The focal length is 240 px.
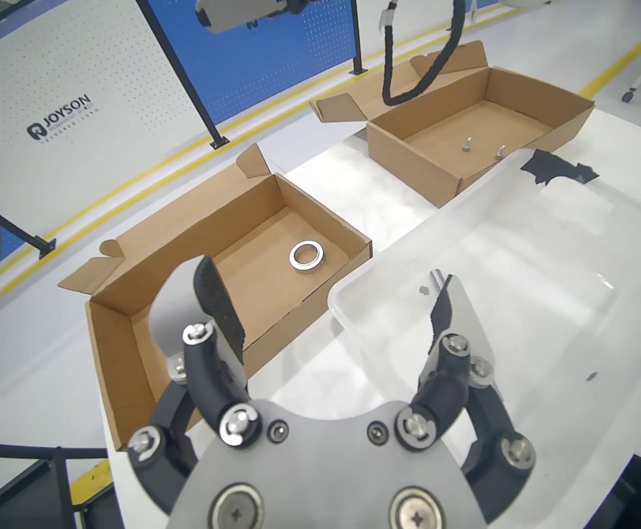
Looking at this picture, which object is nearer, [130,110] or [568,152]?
[568,152]

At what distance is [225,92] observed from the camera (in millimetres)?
1575

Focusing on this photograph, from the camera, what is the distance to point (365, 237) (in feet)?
0.929

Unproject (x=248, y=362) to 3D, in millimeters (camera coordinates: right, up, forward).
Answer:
(-71, -107, 261)

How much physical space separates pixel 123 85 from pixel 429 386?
1.955 metres

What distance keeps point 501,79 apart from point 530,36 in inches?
99.19

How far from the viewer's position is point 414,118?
0.456 metres

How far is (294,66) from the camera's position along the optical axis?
1.724 m

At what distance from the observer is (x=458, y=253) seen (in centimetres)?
31.2

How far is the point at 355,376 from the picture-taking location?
0.261 m

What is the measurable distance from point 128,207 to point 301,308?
5.580ft

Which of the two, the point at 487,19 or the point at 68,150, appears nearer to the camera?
the point at 68,150

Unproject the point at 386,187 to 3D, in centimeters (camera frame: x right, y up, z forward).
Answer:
(12.4, 13.2, 40.8)

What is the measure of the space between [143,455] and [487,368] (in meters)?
0.111

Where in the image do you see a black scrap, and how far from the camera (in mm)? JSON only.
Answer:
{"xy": [555, 168], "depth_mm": 247}

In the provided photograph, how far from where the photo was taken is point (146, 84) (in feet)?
4.372

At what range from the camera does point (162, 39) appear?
4.041 feet

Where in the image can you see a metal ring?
(305, 255)

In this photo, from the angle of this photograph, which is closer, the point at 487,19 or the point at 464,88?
the point at 464,88
